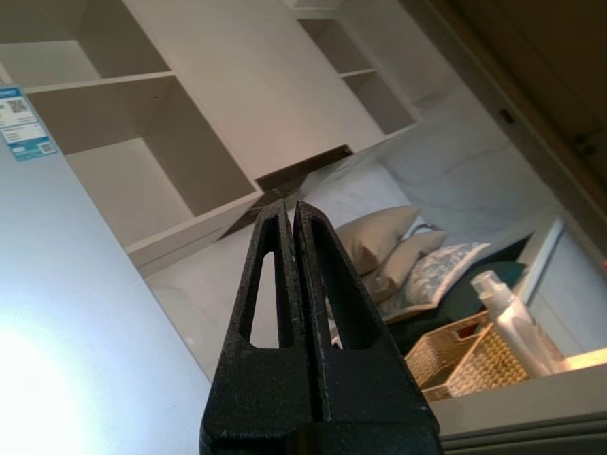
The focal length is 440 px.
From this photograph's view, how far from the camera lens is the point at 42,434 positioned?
0.500m

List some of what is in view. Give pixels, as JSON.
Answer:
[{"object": "wicker basket", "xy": [470, 354]}]

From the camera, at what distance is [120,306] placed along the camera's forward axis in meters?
0.629

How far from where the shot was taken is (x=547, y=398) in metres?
0.488

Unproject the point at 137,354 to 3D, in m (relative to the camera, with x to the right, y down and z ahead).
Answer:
(-0.242, 0.184, 0.619)

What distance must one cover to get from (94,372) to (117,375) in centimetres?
3.2

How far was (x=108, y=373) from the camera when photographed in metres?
0.581

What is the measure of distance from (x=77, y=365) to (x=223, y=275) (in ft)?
3.140

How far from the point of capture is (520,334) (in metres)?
0.872

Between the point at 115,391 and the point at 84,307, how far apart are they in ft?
0.406

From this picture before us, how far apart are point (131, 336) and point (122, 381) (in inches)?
2.51

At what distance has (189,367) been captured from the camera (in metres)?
0.665

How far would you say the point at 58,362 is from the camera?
0.543 m

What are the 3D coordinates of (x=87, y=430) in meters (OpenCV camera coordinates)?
(-0.277, 0.260, 0.535)

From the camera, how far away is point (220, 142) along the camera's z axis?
1.269m
